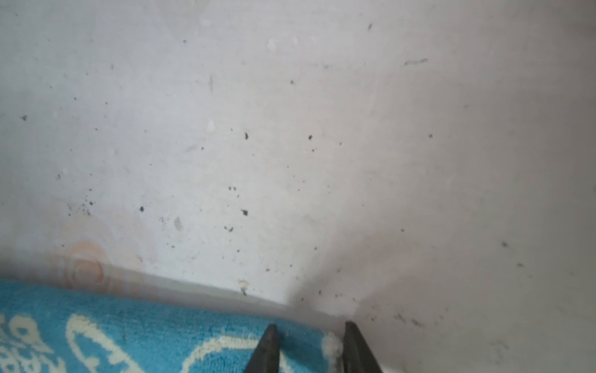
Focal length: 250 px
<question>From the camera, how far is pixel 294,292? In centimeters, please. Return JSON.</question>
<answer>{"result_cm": 10.1}</answer>
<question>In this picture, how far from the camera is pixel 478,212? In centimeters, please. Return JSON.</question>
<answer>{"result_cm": 8.0}</answer>
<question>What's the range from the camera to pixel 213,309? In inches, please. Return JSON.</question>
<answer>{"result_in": 4.4}</answer>
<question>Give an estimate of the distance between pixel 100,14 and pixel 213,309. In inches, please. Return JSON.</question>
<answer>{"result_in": 5.2}</answer>
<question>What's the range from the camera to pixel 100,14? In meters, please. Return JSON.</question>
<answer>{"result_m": 0.118}</answer>
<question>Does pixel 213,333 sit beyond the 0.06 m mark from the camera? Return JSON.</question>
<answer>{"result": true}</answer>
